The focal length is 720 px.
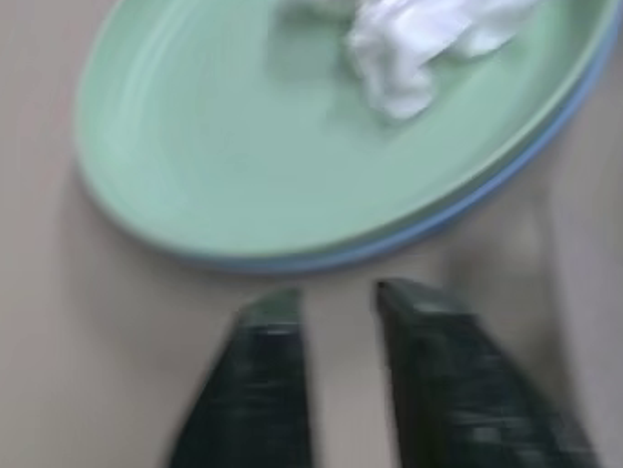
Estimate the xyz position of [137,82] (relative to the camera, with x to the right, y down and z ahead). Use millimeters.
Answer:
(-68, -59, 278)

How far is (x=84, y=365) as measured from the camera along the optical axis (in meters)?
0.230

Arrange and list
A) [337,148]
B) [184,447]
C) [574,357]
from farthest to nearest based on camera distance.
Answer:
[337,148] > [574,357] > [184,447]

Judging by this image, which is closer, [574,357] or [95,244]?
[574,357]

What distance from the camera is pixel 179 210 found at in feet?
0.802

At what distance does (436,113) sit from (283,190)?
0.054 m

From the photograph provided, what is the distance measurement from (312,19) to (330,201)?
8.4cm

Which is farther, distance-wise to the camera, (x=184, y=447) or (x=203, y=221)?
(x=203, y=221)

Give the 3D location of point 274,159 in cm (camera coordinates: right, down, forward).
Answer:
(-1.3, -2.5, 24.5)

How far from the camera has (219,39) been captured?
0.283 meters

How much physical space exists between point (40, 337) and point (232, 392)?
0.622 feet

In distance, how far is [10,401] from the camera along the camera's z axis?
9.19 inches

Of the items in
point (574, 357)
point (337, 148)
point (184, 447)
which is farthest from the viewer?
point (337, 148)

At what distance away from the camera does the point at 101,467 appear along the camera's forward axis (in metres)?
0.210

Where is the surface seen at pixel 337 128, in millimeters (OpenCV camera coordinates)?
(8, -35, 240)

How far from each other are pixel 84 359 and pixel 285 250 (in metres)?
0.081

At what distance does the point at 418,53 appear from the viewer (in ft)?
0.734

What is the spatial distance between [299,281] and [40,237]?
0.111 metres

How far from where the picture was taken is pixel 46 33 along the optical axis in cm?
32.8

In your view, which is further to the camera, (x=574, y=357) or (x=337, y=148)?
(x=337, y=148)

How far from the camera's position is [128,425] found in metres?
0.213

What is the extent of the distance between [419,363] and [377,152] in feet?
0.510

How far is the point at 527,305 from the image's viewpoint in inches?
7.33
